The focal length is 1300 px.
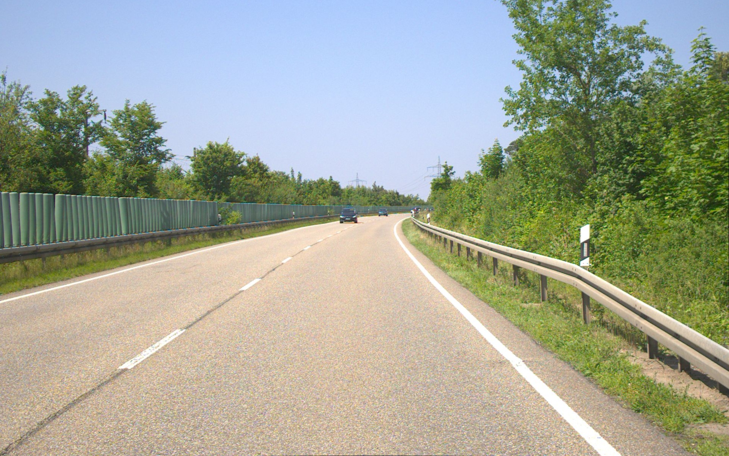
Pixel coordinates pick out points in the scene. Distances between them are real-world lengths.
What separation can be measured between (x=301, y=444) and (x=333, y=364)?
14.5 ft

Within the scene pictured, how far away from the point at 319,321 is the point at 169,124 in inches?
1858

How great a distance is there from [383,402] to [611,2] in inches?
1062

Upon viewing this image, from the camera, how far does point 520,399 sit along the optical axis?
1063 centimetres

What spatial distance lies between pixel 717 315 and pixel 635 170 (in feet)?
43.0

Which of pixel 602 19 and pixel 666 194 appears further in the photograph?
pixel 602 19

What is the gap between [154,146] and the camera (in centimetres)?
6340

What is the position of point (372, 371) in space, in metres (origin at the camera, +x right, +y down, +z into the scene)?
(0.10, 1.39, 12.32)

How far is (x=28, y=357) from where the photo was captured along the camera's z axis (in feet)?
44.2

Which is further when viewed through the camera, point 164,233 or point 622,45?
point 164,233

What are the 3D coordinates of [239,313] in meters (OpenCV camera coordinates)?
(-1.79, 1.30, 18.97)

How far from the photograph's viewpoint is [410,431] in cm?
904

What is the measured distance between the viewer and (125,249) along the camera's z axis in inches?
1574

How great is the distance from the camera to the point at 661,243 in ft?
83.7

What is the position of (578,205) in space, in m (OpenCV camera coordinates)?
(6.02, -0.49, 36.25)

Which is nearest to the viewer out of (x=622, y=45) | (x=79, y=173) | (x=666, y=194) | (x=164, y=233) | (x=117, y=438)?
(x=117, y=438)

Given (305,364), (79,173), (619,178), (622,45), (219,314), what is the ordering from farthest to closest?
(79,173), (622,45), (619,178), (219,314), (305,364)

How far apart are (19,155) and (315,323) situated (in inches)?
1174

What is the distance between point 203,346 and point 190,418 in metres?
5.03

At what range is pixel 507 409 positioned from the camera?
1015 centimetres

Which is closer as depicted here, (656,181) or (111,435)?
(111,435)

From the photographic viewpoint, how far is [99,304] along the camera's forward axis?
20.9m

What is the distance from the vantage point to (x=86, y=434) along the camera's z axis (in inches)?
347
